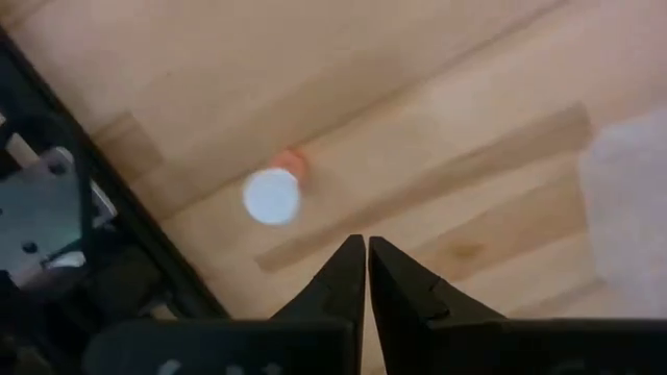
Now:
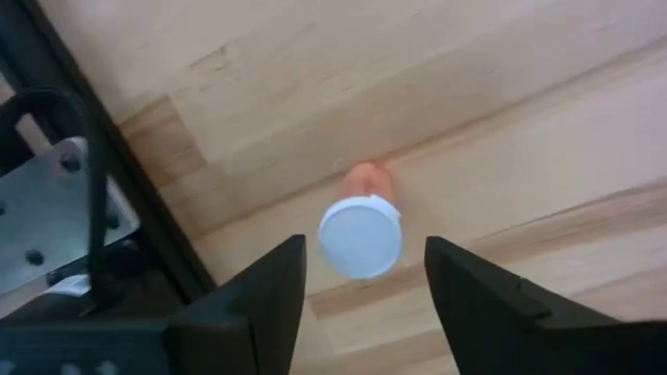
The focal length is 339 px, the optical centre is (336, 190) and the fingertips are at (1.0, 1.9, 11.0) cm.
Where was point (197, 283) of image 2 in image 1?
[167, 255]
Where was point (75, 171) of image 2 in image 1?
[62, 174]
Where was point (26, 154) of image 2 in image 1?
[17, 166]
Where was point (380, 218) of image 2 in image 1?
[283, 180]
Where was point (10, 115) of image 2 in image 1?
[2, 136]
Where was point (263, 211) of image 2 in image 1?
[212, 195]
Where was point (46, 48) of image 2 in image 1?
[29, 81]
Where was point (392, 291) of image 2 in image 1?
[318, 245]
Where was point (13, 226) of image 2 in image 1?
[11, 224]
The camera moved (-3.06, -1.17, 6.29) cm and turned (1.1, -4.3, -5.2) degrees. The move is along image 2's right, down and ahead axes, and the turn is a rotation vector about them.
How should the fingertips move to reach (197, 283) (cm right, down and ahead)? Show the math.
Match in image 1: (167, 255)
Lens distortion: small
Corrected for the turn = (167, 255) rotated by (-1.1, 4.3, 5.2) degrees = (192, 245)
Parallax in y = 245 - 283 = -38 px
Pixels from centre = 245 - 190 = 55 px
Depth = (focal length * move down - pixels from centre * move ahead) / parallax = (339 * (-1.17) - 55 * 6.29) / (-38) = (-396.63 - 345.95) / (-38) = -742.58 / (-38) = 19.5 cm
Right of the camera = (x - centre x) * depth / focal length = (197 - 336) * 19.5 / 339 = -8.0 cm
Down from the camera = (y - centre y) * depth / focal length = (283 - 190) * 19.5 / 339 = 5.3 cm
Offset = (right, down, depth) - fingertips = (-8.0, 5.3, 19.5) - (1.0, 1.9, 11.0) = (-9.0, 3.4, 8.5) cm
Between the fingers? no
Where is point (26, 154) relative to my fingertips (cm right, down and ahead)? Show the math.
Match in image 1: (17, 166)
Lens distortion: small
Corrected for the turn = (17, 166) rotated by (-1.1, 4.3, 5.2) degrees = (65, 148)
Parallax in x = 65 - 26 = 39 px
Pixels from centre = 65 - 336 = -271 px
Depth = (focal length * move right - pixels from centre * move ahead) / parallax = (339 * (-3.06) - (-271) * 6.29) / 39 = (-1037.34 - (-1704.59)) / 39 = 667.25 / 39 = 17.1 cm
Right of the camera ~ -15.9 cm
Down from the camera ~ -1.8 cm
Offset = (right, down, depth) - fingertips = (-15.9, -1.8, 17.1) - (1.0, 1.9, 11.0) = (-16.9, -3.7, 6.1) cm
Between the fingers? no
